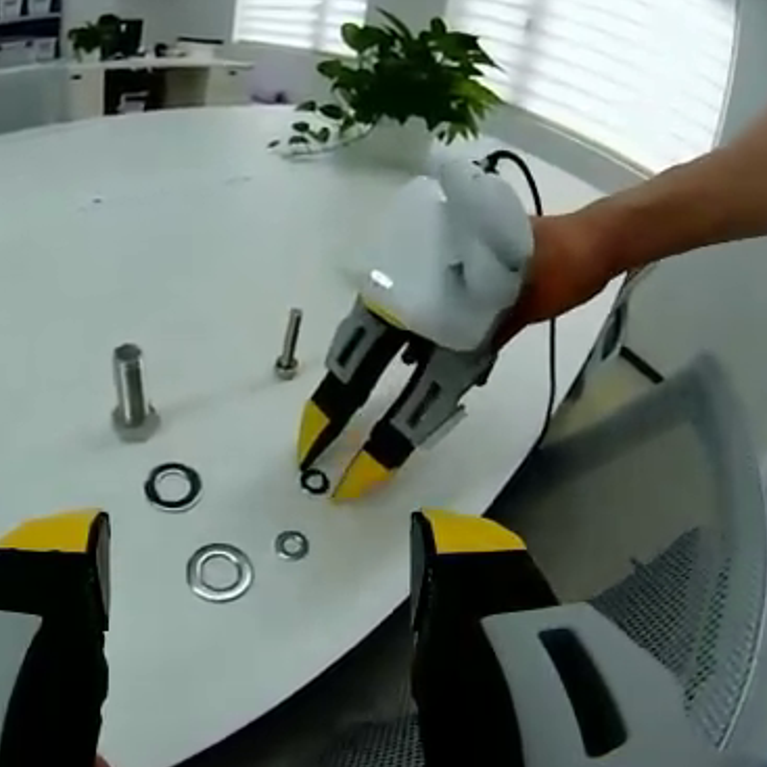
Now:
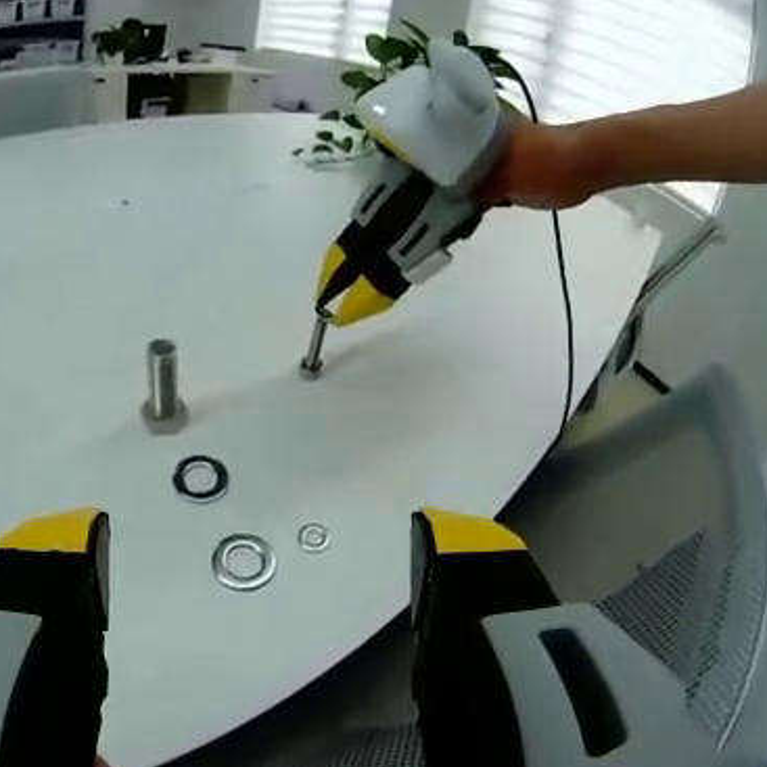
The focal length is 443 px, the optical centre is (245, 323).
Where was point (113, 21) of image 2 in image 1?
[90, 18]
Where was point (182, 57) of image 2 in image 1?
[159, 51]
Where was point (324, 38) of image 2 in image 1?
[301, 29]
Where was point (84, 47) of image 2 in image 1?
[61, 44]
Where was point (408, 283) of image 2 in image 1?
moved
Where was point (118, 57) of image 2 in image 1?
[94, 53]
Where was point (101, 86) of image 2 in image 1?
[77, 83]
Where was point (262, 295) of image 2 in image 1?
[236, 294]
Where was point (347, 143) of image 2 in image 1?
[324, 133]
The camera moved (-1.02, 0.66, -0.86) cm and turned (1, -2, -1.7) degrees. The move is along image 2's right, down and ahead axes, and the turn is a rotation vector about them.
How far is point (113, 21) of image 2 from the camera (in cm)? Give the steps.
In image 1: (90, 18)
Lens distortion: too large to triangulate
Estimated depth ≈ 365.6 cm
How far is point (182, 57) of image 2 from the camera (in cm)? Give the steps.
In image 1: (159, 51)
Lens distortion: too large to triangulate
Estimated depth ≈ 326.1 cm
